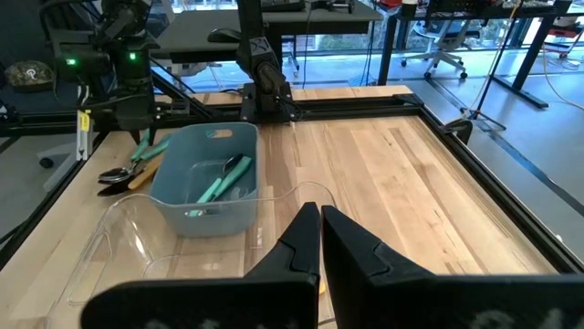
### Is point 138,78 at less than 100 centimetres from the camera?
(a) No (b) Yes
(b) Yes

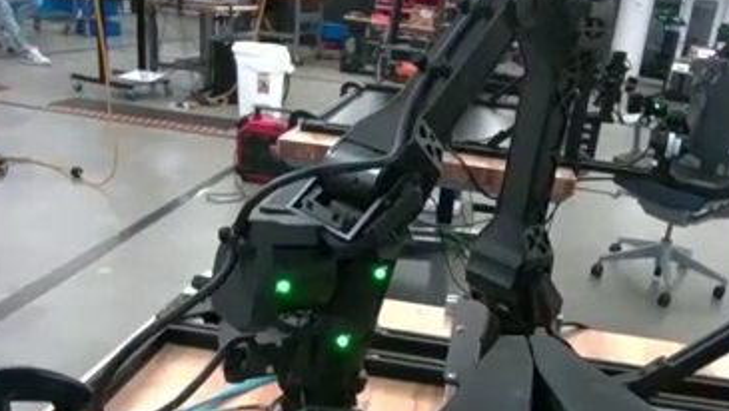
### Is point 390,198 at less than 100 centimetres from the camera?
(a) Yes (b) No
(a) Yes

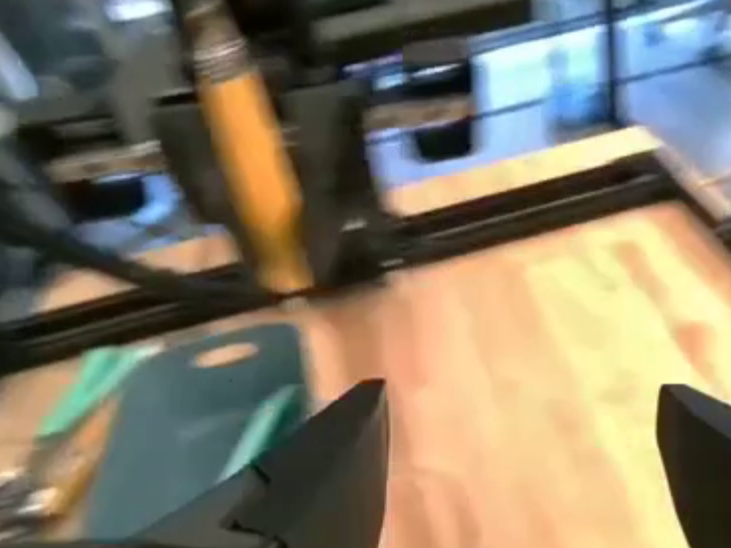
### Is point 289,455 at less than 20 centimetres from the camera?
(a) No (b) Yes
(b) Yes

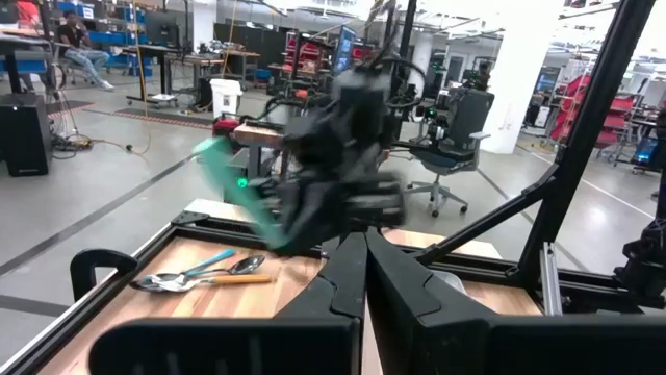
### Is point 416,198 at less than 200 centimetres from the camera?
(a) No (b) Yes
(a) No

